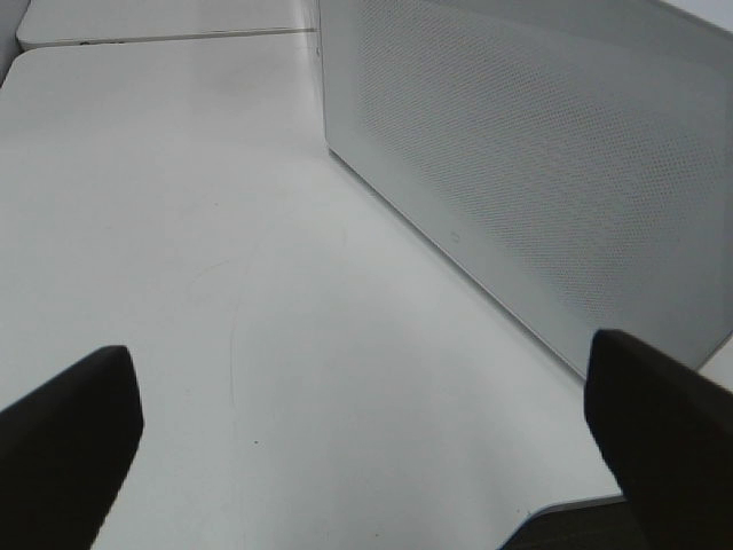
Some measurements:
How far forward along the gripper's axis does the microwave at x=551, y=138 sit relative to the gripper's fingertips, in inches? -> Moving straight along its axis, the tool tip reaches the level of the microwave after 8.1 in.
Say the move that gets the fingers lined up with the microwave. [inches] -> The in-plane displacement between the gripper axis and the microwave amounts to 4.1 in right and 0.8 in up.
